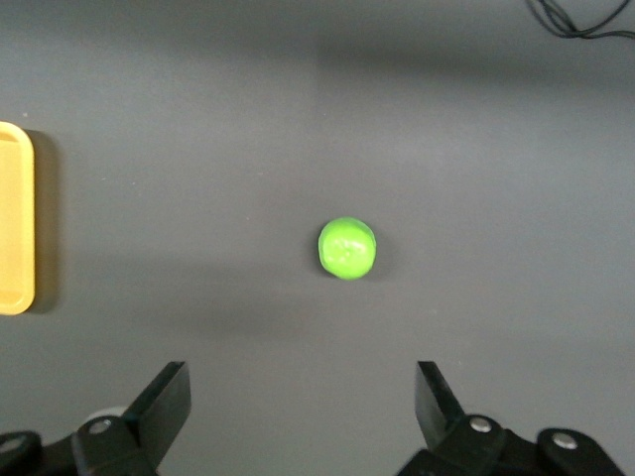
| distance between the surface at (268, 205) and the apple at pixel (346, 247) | 13 cm |
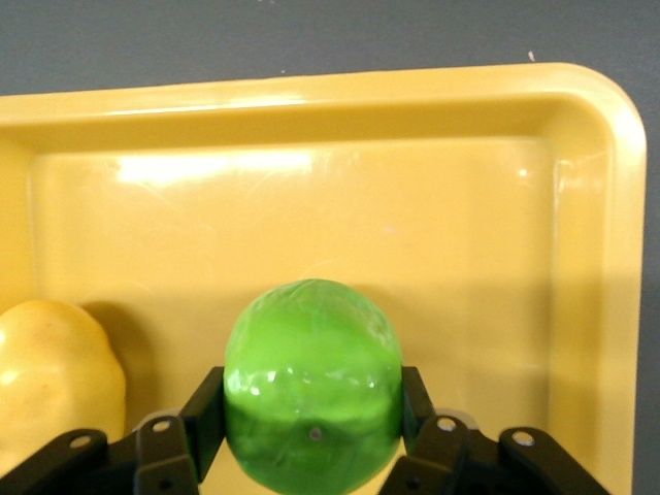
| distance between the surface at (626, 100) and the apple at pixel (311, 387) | 17 cm |
